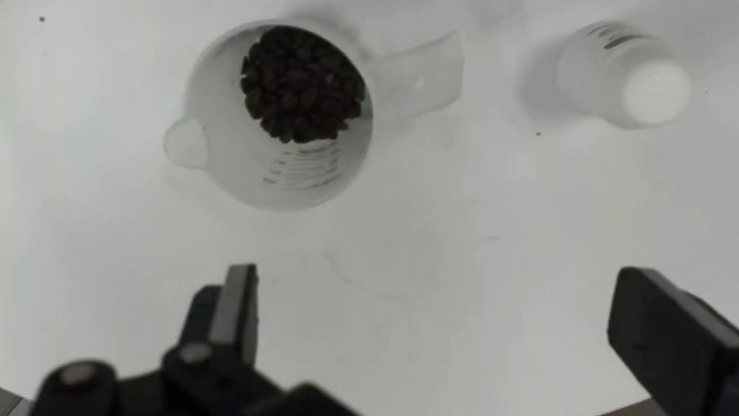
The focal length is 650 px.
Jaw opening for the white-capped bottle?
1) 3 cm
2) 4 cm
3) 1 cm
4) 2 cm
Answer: 2)
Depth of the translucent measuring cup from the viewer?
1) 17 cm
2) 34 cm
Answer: 2)
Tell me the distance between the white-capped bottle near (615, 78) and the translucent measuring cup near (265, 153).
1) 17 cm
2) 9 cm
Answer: 1)
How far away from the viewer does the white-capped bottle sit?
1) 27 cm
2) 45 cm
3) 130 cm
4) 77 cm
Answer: 1)
